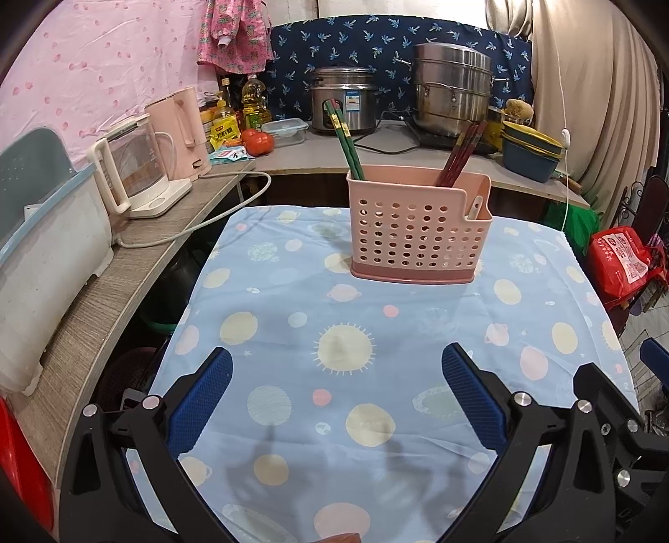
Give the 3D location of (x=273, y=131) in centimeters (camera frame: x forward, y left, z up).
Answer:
(72.2, 19.8, 44.6)

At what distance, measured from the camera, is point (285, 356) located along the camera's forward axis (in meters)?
0.282

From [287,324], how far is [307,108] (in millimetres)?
1106

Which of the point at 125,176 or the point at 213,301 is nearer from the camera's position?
the point at 213,301

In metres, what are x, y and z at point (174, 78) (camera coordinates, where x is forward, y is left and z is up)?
(0.627, 0.614, 0.736)

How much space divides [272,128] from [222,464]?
2.879ft

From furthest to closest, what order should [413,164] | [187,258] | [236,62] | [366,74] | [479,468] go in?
[236,62] → [366,74] → [413,164] → [187,258] → [479,468]

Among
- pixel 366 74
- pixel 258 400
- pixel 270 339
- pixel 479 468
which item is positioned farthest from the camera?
pixel 366 74

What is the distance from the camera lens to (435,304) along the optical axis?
12.60 inches

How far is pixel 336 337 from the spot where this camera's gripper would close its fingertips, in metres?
0.172

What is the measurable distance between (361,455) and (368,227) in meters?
0.256

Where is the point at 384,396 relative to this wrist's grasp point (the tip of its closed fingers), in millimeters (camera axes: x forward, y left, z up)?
(109, -51, -94)

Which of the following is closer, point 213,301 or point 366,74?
point 213,301

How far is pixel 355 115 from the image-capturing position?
77.4cm

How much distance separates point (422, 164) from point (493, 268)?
37.8 centimetres

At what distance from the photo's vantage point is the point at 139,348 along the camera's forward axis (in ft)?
1.581

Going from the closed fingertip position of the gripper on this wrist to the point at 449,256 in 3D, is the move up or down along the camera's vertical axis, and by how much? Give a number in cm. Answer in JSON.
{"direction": "up", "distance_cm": 5.4}

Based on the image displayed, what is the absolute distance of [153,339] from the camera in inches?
20.44

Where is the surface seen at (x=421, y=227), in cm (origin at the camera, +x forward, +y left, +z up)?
(29.2, -10.3, 5.2)

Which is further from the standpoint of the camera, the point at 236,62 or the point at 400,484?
the point at 236,62

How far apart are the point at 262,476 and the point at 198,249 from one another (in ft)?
1.934

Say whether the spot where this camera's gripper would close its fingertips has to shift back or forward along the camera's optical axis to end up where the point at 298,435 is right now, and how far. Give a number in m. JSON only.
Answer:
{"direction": "forward", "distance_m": 0.082}

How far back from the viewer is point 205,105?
808 mm

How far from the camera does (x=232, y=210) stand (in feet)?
1.324

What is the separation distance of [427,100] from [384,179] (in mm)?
574

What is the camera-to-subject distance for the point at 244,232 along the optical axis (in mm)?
469

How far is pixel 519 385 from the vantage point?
0.717 feet
